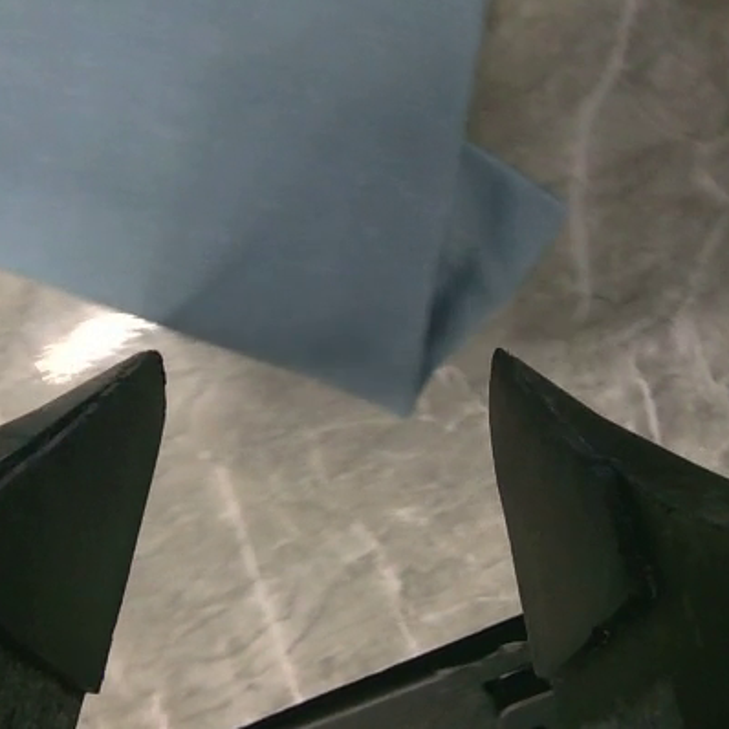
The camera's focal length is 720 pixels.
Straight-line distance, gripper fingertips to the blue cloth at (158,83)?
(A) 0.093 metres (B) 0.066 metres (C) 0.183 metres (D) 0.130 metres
B
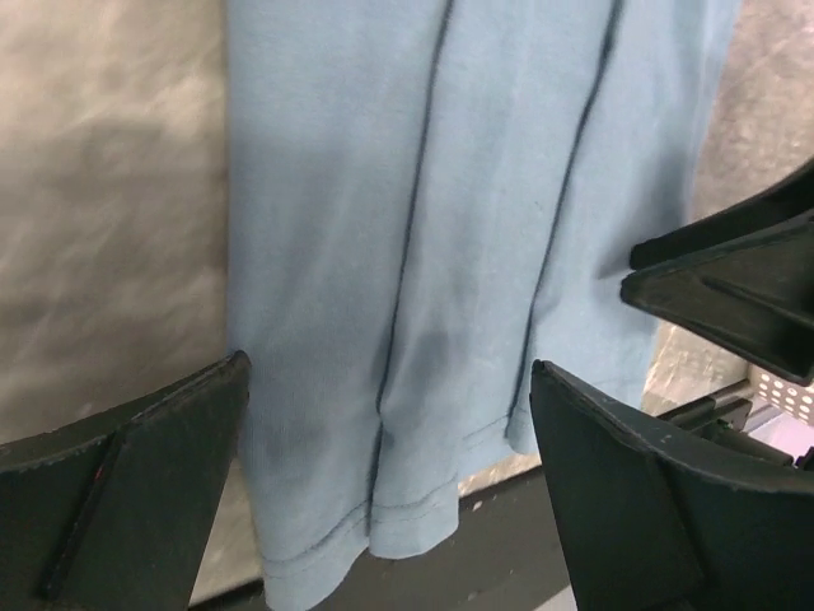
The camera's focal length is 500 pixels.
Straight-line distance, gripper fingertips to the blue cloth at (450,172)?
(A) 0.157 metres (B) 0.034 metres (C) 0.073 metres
C
